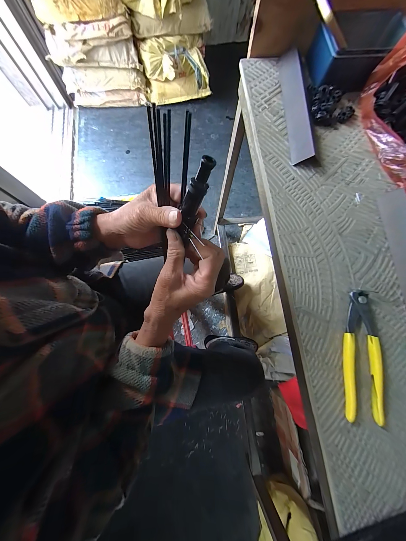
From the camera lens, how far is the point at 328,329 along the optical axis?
28.1cm

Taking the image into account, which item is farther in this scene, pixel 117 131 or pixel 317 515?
pixel 117 131

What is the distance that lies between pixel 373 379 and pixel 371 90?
485 mm

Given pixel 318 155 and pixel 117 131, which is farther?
pixel 117 131

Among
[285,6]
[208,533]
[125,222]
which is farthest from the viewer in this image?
[208,533]

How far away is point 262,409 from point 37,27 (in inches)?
88.34

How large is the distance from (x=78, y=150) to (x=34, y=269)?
1.434 m

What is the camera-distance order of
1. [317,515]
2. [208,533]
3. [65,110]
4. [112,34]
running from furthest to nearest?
[65,110]
[112,34]
[208,533]
[317,515]

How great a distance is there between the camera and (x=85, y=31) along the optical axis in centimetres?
101.5

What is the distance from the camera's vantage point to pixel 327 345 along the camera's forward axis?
0.276 meters

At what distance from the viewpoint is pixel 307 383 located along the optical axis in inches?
10.66

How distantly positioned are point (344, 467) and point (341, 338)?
0.151 meters

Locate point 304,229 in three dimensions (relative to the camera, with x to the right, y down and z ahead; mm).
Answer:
(159, -65, 315)

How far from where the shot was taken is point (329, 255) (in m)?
0.307

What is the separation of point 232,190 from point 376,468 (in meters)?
1.256

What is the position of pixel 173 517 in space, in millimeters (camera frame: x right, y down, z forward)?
(-144, 1226, 996)

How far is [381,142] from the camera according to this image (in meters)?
0.348

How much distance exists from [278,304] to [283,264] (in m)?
0.773

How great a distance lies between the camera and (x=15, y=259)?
0.231 meters

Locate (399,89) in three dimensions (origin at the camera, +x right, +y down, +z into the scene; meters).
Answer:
(0.340, -0.314, 0.348)

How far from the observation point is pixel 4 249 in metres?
0.219

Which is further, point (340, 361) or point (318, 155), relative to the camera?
point (318, 155)

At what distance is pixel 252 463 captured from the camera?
0.846m
